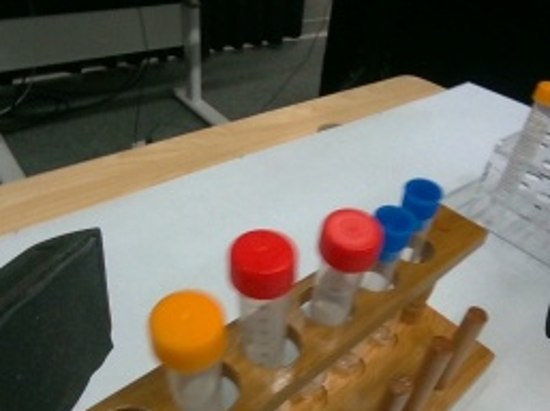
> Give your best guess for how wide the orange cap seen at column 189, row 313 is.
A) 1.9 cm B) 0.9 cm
A
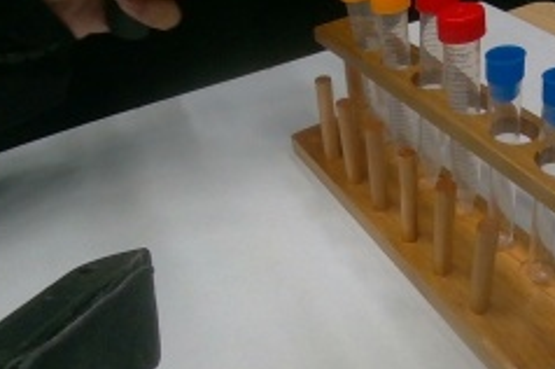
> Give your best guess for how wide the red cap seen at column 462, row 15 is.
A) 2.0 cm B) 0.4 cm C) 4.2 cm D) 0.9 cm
A
